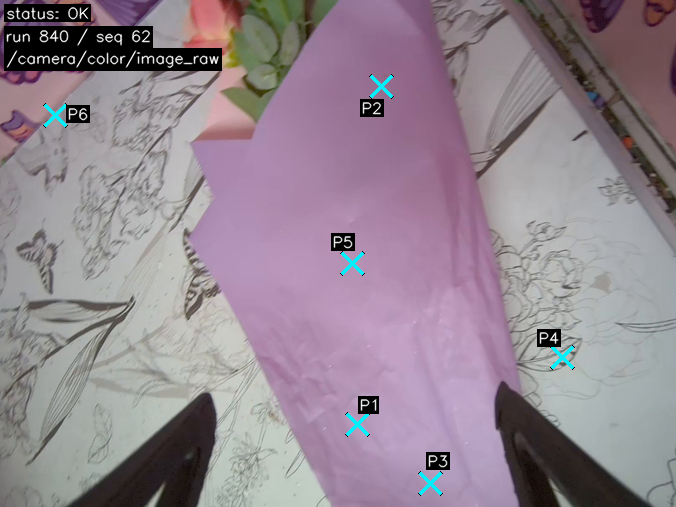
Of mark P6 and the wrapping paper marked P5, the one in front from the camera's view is the wrapping paper marked P5.
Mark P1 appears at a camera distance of twenty-three centimetres.
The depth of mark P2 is twenty centimetres.
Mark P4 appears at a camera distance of twenty centimetres.
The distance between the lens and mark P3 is twenty-one centimetres.
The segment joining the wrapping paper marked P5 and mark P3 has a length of sixteen centimetres.
